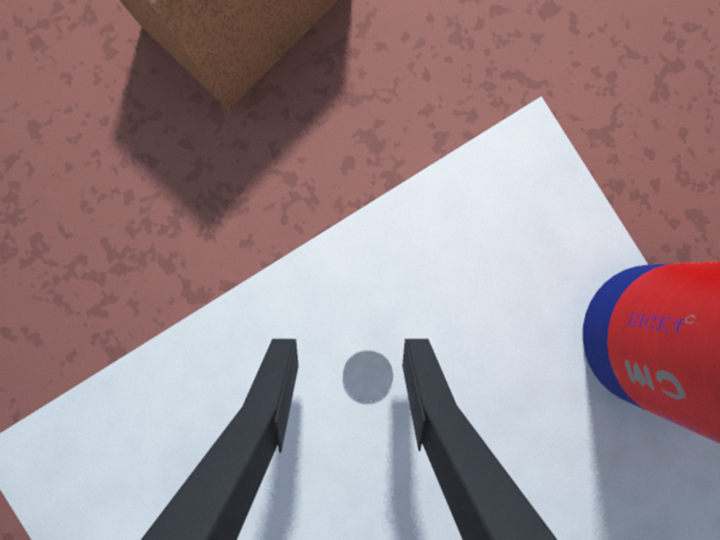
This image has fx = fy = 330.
Q: What's the length of the vector from the point at (425, 20) to the coin near (367, 375)?
A: 34.2 cm
B: 8.1 cm
C: 16.6 cm
A: C
Q: I want to know how far the coin near (367, 375) is from the camera.
A: 7.7 cm
B: 14.6 cm
A: B
Q: Could you estimate how far the point at (388, 15) is from the camera?
A: 15.3 cm
B: 8.8 cm
A: A
Q: How far does the point at (674, 91) lie from the point of view of this shot?
A: 7.3 cm
B: 10.7 cm
C: 15.6 cm
A: C
